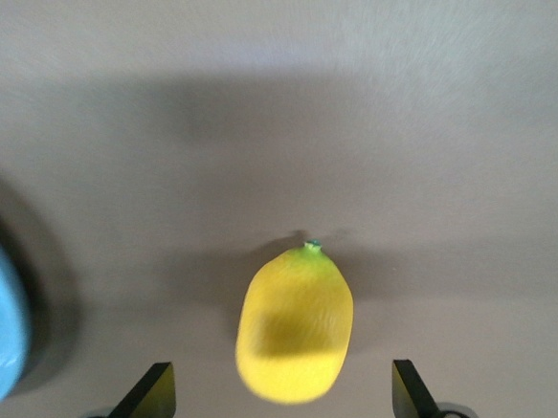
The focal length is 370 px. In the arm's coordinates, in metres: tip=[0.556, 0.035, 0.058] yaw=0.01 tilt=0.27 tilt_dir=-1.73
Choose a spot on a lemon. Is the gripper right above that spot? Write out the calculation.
Lemon: pixel (297, 318)
Where the gripper would land: (287, 339)
Gap right in the picture ≈ 0.005 m
Gap up in the picture ≈ 0.010 m
Picture right, in the arm's axes = (cos(yaw), sin(yaw)) = (cos(0.01), sin(0.01)) = (1.000, 0.010)
Picture up, in the arm's axes = (-sin(yaw), cos(yaw)) = (-0.010, 1.000)
Move = gap right × picture right + gap up × picture up = 0.005 × (1.000, 0.010) + 0.010 × (-0.010, 1.000) = (0.005, 0.010) m
Goal = tip + move = (0.556, 0.035) + (0.005, 0.010) = (0.561, 0.045) m
Length of the move = √(0.005² + 0.010²) = 0.011 m
Lined up (within 0.02 m)? 0.011 < 0.02, so yes
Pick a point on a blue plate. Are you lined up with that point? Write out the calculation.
Blue plate: pixel (15, 332)
Where the gripper would land: (287, 339)
Gap right in the picture ≈ -0.165 m
Gap up in the picture ≈ -0.019 m
Picture right, in the arm's axes = (cos(yaw), sin(yaw)) = (cos(0.01), sin(0.01)) = (1.000, 0.010)
Picture up, in the arm's axes = (-sin(yaw), cos(yaw)) = (-0.010, 1.000)
Move = gap right × picture right + gap up × picture up = -0.165 × (1.000, 0.010) + (-0.019) × (-0.010, 1.000) = (-0.165, -0.021) m
Goal = tip + move = (0.556, 0.035) + (-0.165, -0.021) = (0.391, 0.014) m
Length of the move = √((-0.165)² + (-0.021)²) = 0.166 m
Lined up (within 0.02 m)? 0.166 ≥ 0.02, so no
